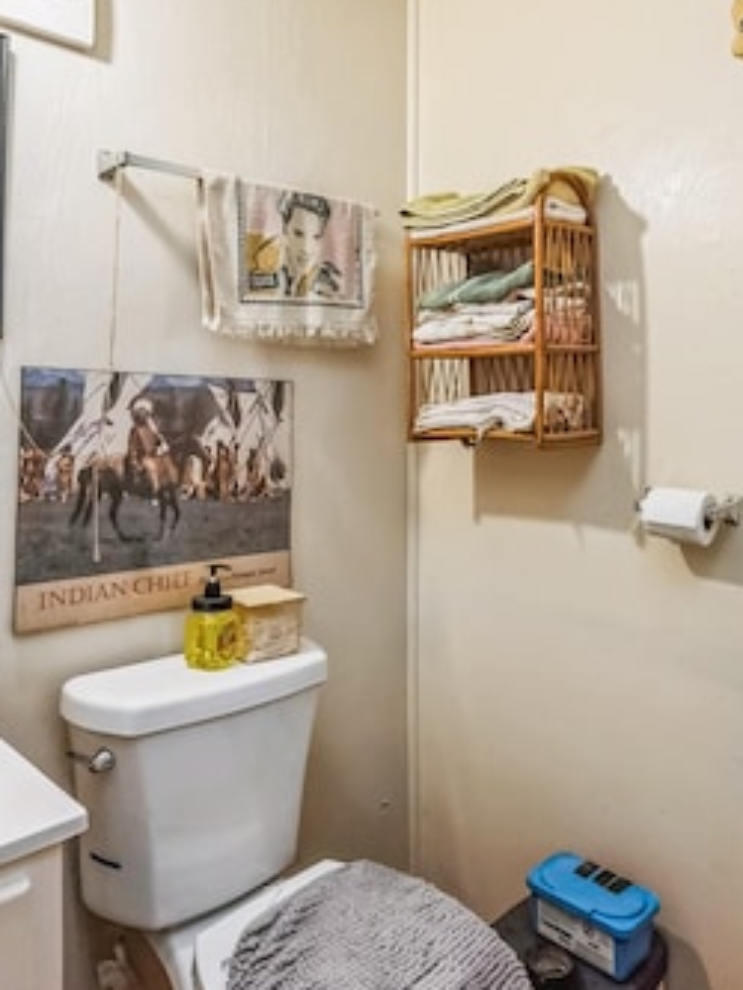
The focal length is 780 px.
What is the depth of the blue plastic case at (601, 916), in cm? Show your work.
Edge pixels: (526, 881), (652, 945)
Actual size: about 22.9 cm
Size in pixels = sqrt((652 - 526)^2 + (945 - 881)^2) = 141 px
Depth = focal length * actual size / size in pixels = 780 * 22.9 / 141 = 126.7 cm
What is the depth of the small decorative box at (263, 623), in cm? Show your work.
Edge pixels: (268, 583), (268, 660)
Actual size: about 13.1 cm
Size in pixels = 660 - 583 = 77 px
Depth = focal length * actual size / size in pixels = 780 * 13.1 / 77 = 132.7 cm
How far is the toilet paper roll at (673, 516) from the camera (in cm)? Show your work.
Edge pixels: (637, 516), (717, 516)
Actual size: about 12.7 cm
Size in pixels = 717 - 637 = 80 px
Depth = focal length * actual size / size in pixels = 780 * 12.7 / 80 = 123.8 cm
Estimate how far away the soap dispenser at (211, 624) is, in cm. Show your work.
Edge pixels: (212, 565), (211, 671)
Actual size: about 17.6 cm
Size in pixels = sqrt((212 - 211)^2 + (671 - 565)^2) = 106 px
Depth = focal length * actual size / size in pixels = 780 * 17.6 / 106 = 129.5 cm
